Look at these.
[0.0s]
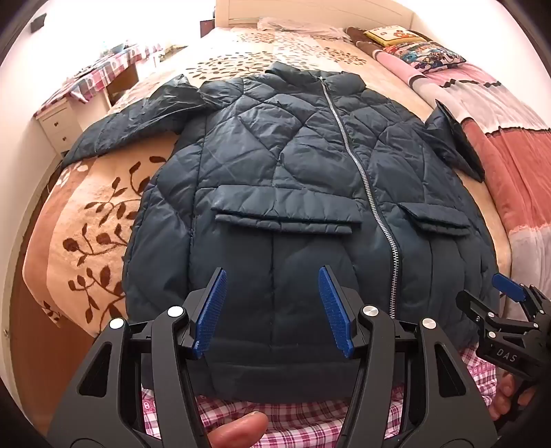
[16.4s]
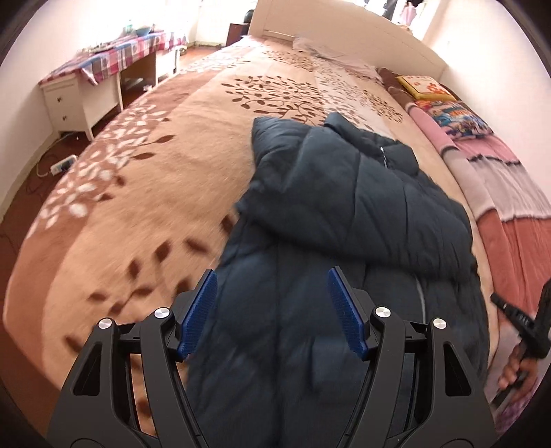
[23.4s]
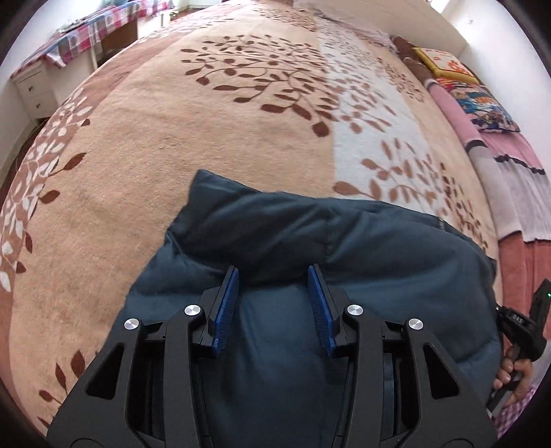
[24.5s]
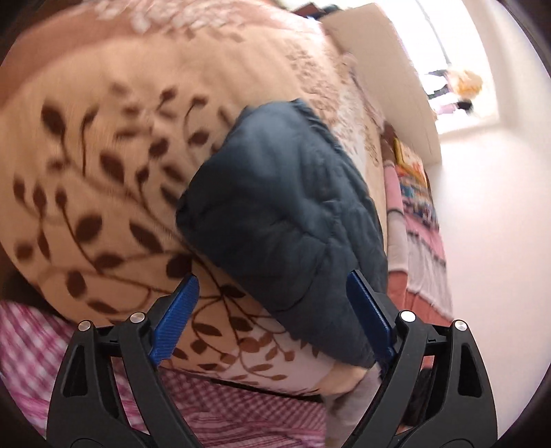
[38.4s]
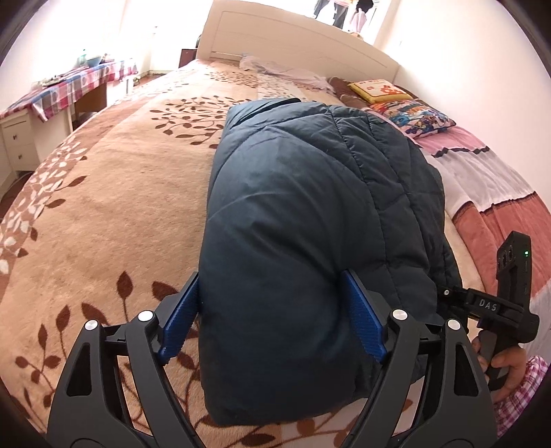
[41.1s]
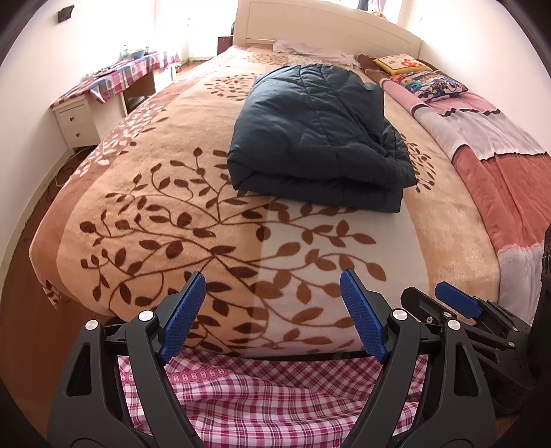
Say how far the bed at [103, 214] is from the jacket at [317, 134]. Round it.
I'd say 31 centimetres.
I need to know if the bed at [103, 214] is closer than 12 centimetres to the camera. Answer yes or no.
no
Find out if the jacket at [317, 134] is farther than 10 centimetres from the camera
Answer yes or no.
yes
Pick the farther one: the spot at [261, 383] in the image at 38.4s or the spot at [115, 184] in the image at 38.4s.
It would be the spot at [115, 184] in the image at 38.4s.
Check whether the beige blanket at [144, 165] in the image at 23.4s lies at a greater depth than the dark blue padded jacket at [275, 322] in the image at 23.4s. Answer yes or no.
yes
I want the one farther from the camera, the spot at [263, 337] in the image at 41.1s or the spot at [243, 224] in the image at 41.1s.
I think the spot at [243, 224] in the image at 41.1s.
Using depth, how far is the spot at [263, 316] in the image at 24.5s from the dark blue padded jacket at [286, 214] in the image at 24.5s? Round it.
Straight line: 12 centimetres.
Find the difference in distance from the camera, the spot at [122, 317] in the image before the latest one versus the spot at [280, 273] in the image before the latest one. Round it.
The gap is 4 centimetres.
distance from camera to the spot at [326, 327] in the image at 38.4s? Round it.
9 centimetres.
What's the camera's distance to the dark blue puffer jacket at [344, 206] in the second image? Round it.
It's about 22 centimetres away.
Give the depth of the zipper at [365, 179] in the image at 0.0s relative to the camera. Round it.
24 centimetres.
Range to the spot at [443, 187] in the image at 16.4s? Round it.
Depth: 47 centimetres.
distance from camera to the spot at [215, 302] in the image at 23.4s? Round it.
Maybe 9 centimetres.
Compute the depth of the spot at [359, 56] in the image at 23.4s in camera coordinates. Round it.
Close to 48 centimetres.
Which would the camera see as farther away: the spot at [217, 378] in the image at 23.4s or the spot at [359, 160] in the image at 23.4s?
It would be the spot at [359, 160] in the image at 23.4s.
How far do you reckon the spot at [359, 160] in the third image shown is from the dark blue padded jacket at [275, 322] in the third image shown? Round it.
roughly 21 centimetres
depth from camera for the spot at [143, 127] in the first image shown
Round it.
It's about 26 centimetres away.
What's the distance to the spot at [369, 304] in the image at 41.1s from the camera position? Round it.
Estimated at 8 centimetres.
